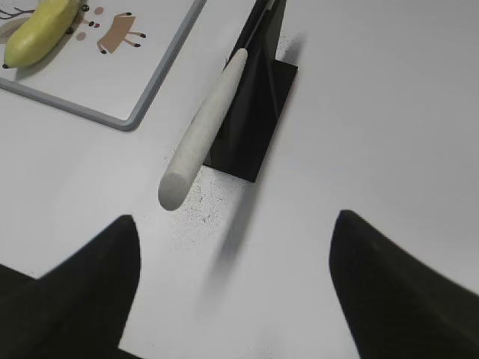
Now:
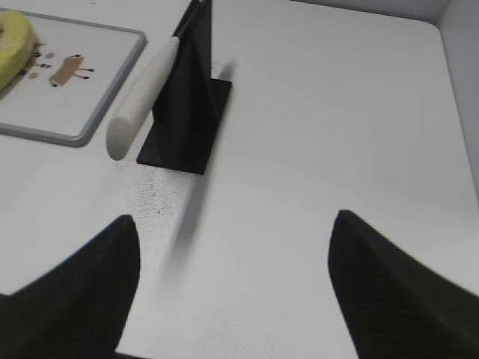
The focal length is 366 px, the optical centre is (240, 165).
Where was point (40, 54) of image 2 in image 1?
[88, 8]
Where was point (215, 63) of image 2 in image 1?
[282, 38]
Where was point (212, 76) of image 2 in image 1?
[277, 56]
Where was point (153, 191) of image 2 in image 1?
[200, 195]
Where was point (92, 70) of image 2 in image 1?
[144, 36]
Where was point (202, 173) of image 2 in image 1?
[253, 180]
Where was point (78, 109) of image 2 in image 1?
[128, 86]
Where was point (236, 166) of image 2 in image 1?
[290, 176]
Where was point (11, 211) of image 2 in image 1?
[60, 200]
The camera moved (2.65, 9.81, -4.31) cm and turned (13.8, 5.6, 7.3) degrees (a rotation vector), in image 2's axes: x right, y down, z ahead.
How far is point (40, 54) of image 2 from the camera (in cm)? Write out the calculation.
Match in image 1: (88, 8)
Lens distortion: small
Corrected for the turn = (88, 8) rotated by (-13.8, -5.6, -7.3) degrees = (43, 121)
Shift in y = 121 - 54 = 67 px
Pixels from centre = 121 - 165 = -44 px
Depth = (focal length · move down - pixels from centre · move ahead) / shift = (366 · 9.81 - (-44) · (-4.31)) / 67 = (3590.46 - 189.64) / 67 = 3400.82 / 67 = 50.8 cm
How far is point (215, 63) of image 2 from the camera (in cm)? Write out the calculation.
Match in image 1: (282, 38)
Lens distortion: small
Corrected for the turn = (282, 38) rotated by (-13.8, -5.6, -7.3) degrees = (235, 129)
Shift in y = 129 - 63 = 66 px
Pixels from centre = 129 - 165 = -36 px
Depth = (focal length · move down - pixels from centre · move ahead) / shift = (366 · 9.81 - (-36) · (-4.31)) / 66 = (3590.46 - 155.16) / 66 = 3435.3 / 66 = 52.1 cm
